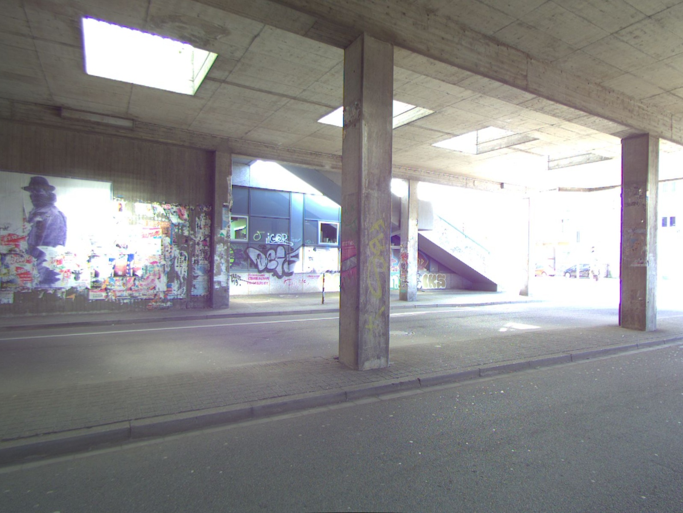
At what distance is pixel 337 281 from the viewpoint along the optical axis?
5539mm

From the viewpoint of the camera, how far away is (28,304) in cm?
1047

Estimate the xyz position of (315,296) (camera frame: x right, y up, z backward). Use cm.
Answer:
(-93, -142, -1553)

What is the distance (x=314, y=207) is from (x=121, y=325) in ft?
33.0

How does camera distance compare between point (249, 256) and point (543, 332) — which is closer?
point (543, 332)

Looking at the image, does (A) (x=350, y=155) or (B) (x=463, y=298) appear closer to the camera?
(A) (x=350, y=155)

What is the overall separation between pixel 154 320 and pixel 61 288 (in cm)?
274

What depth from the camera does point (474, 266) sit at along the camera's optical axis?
2008 centimetres

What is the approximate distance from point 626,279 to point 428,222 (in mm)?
8778

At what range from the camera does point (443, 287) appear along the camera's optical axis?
66.2ft

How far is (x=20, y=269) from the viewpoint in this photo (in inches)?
410

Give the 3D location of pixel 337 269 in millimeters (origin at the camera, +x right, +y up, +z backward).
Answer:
(-41, -163, -5521)

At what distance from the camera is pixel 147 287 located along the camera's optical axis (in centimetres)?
1171

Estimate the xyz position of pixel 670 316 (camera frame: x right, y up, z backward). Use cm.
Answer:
(841, -147, -1038)

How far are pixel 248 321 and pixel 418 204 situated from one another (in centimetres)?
932

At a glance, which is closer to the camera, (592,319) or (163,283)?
(592,319)

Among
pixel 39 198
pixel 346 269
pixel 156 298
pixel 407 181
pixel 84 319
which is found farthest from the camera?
pixel 407 181

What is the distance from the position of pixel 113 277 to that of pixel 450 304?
1046cm

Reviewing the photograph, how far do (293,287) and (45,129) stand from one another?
9685 mm

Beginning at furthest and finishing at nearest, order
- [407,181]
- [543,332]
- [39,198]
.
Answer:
1. [407,181]
2. [39,198]
3. [543,332]

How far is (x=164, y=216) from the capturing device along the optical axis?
469 inches

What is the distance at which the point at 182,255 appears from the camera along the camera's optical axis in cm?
1216

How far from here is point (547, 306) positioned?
44.9 feet
